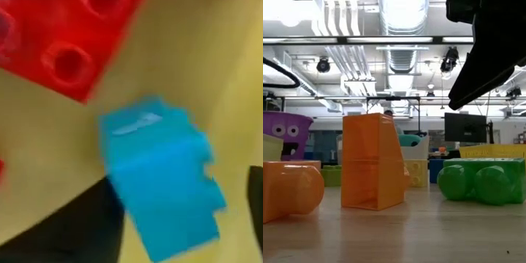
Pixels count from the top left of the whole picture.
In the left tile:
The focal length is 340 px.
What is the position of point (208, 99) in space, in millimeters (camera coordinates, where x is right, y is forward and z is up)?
(25, 106, 10)

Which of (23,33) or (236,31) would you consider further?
(236,31)

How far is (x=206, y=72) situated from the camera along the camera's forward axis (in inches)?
4.03

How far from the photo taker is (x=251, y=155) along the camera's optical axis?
4.65 inches

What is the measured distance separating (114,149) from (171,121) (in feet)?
0.055

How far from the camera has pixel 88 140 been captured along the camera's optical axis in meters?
0.107

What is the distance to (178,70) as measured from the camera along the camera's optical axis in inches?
3.98

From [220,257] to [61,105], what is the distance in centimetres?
9.1

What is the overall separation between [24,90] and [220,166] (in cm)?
7.0

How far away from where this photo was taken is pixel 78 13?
7.0cm

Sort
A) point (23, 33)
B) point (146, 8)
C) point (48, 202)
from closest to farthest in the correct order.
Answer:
point (23, 33), point (146, 8), point (48, 202)

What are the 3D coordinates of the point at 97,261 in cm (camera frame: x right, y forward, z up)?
(-0.7, 7.4, -2.8)

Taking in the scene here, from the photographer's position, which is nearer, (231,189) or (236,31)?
(236,31)

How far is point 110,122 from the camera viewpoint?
98mm

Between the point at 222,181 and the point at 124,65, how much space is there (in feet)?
0.183

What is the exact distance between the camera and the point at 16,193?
0.367 feet

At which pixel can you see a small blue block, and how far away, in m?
(162,182), 0.080 m

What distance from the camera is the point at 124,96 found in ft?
0.335
